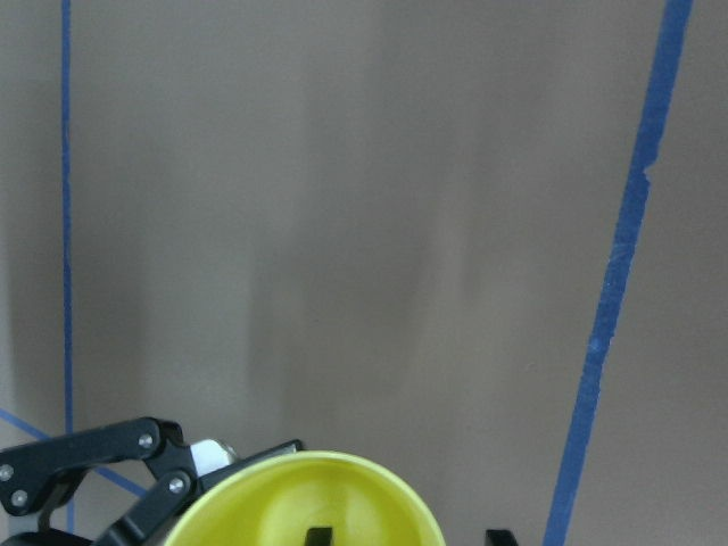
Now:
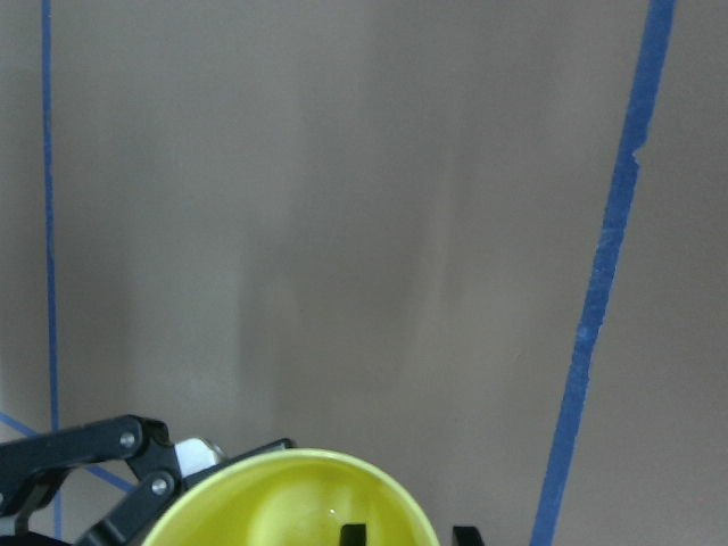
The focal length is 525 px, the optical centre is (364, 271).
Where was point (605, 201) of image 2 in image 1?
[617, 217]
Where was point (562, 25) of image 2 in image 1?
[575, 46]
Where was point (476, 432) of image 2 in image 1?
[488, 440]
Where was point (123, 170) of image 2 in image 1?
[140, 179]
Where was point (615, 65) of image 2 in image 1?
[627, 85]
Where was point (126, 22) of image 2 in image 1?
[146, 36]
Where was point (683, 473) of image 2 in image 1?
[692, 482]
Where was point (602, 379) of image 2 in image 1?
[613, 389]
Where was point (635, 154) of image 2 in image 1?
[646, 171]
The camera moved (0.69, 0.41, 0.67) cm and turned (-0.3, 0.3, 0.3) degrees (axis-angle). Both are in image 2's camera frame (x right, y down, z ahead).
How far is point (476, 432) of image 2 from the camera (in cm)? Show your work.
Same point in image 1: (488, 440)
Lens distortion: small
Corrected for the turn = (488, 440) rotated by (0.3, -0.3, -0.3) degrees = (486, 436)
Parallax in x = 486 − 476 = 10 px
Pixels from centre = 486 − 364 = 122 px
Depth = (focal length × move right − pixels from centre × move ahead) ÷ parallax = (525 × 0.69 − 122 × 0.67) ÷ 10 = (362.25 − 81.74) ÷ 10 = 280.51 ÷ 10 = 28.1 cm
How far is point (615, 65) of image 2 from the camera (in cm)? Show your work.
Same point in image 1: (627, 85)
Lens distortion: small
Corrected for the turn = (627, 85) rotated by (0.3, -0.3, -0.3) degrees = (623, 81)
Parallax in y = 81 − 65 = 16 px
Pixels from centre = 81 − 271 = -190 px
Depth = (focal length × move down − pixels from centre × move ahead) ÷ parallax = (525 × 0.41 − (-190) × 0.67) ÷ 16 = (215.25 − (-127.3)) ÷ 16 = 342.55 ÷ 16 = 21.4 cm
